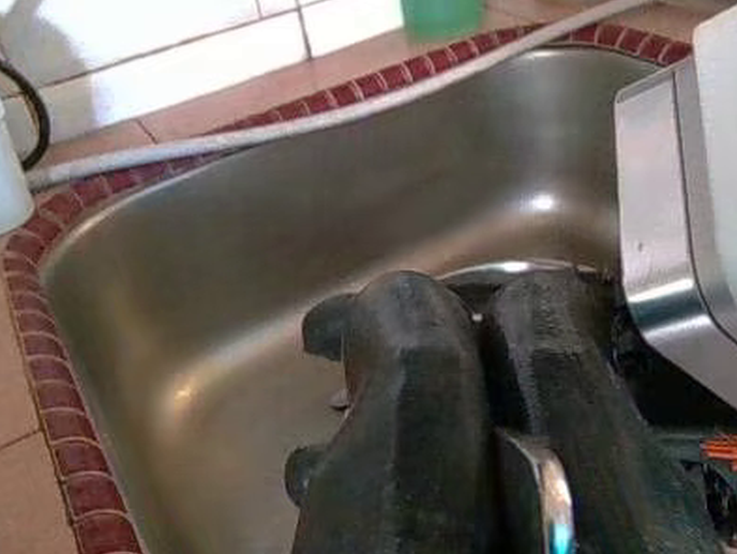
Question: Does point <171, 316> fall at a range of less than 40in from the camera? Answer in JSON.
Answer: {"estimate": true}

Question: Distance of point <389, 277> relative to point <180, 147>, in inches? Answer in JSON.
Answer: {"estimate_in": 15.0}

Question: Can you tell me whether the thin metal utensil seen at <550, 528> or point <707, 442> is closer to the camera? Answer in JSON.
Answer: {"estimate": "thin metal utensil seen at <550, 528>"}

